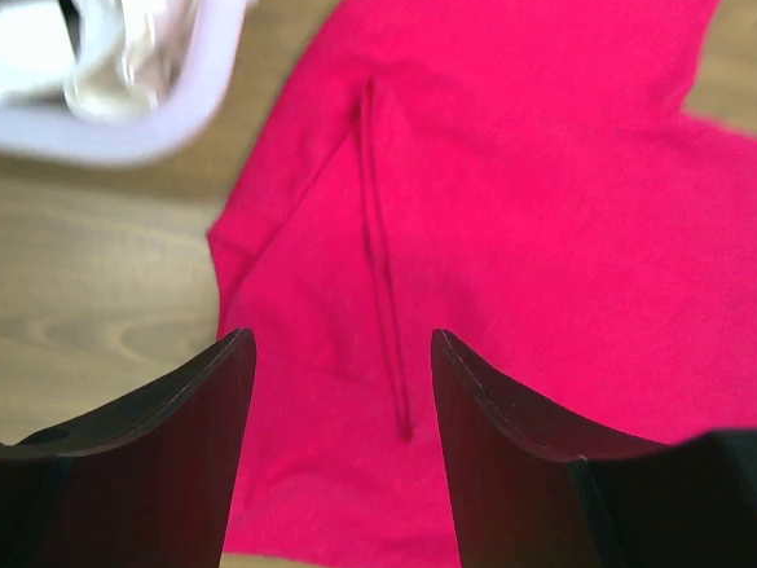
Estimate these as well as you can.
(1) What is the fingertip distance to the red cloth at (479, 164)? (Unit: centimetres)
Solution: Looks like 17.4 cm.
